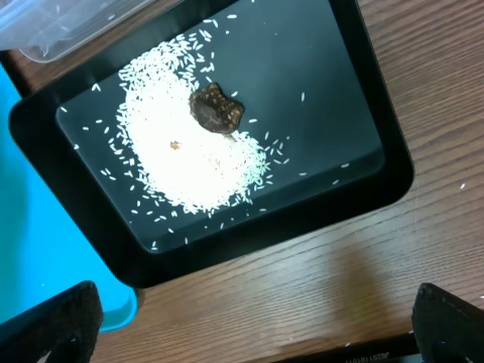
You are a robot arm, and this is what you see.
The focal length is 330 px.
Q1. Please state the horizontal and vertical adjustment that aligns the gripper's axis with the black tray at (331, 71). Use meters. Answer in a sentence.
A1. The gripper should go 0.056 m to the right and 0.044 m up.

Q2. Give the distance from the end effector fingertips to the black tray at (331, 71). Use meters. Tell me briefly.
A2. About 0.201 m straight-line.

